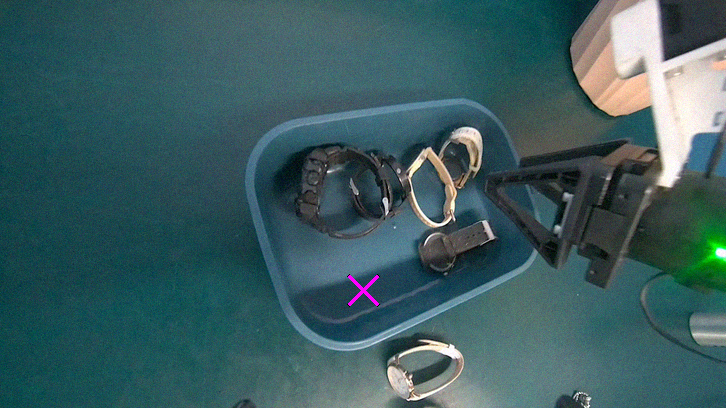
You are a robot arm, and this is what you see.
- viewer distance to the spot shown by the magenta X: 267 mm.
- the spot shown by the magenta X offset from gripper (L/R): 39 mm left.
